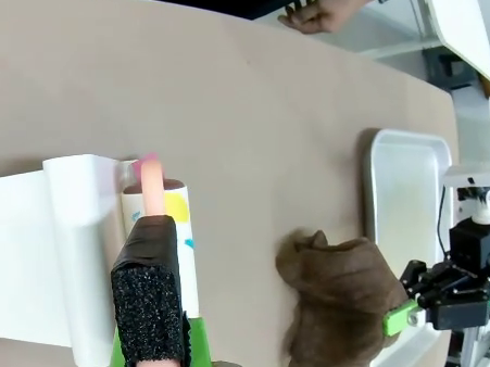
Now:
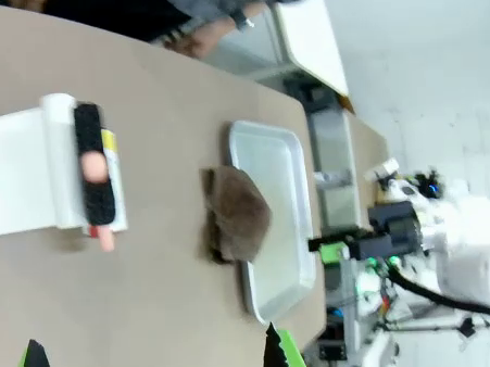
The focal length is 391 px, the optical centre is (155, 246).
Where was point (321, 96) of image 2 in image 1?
[460, 70]
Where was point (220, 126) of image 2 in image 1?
[358, 135]
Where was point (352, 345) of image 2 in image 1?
[467, 366]
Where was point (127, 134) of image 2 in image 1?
[223, 162]
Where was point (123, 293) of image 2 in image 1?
out of view
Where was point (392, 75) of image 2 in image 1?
out of view
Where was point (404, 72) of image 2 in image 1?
out of view
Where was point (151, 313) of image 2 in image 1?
out of view
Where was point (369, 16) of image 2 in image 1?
out of view
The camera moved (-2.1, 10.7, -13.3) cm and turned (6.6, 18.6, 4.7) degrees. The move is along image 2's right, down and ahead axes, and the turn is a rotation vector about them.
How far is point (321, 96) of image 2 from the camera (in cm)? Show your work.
In image 1: (460, 70)
Lens distortion: too large to triangulate
Depth by eye: about 348.6 cm
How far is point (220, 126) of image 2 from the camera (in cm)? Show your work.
In image 1: (358, 135)
Lens distortion: too large to triangulate
Depth by eye: about 63.8 cm
